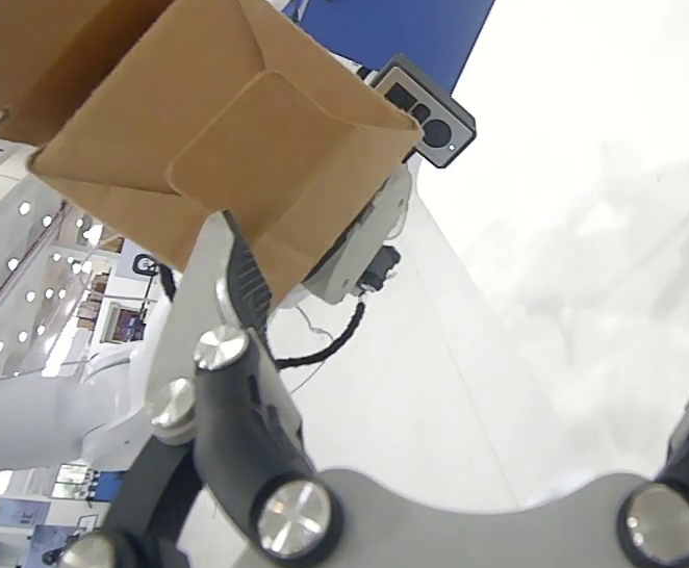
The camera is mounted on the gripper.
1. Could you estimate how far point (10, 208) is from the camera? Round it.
~622 cm
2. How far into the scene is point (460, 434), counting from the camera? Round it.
~172 cm
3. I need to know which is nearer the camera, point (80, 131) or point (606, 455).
point (80, 131)
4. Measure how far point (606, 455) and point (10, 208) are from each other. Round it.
~706 cm
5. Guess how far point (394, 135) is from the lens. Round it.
~16 cm
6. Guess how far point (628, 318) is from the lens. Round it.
~33 cm
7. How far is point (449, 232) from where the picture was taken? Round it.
~61 cm
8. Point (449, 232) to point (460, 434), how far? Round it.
~128 cm
